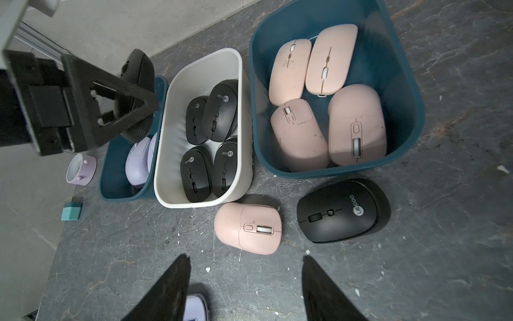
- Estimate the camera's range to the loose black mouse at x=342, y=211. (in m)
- Around 0.196 m.
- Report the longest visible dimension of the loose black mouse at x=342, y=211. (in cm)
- Around 8.7 cm.
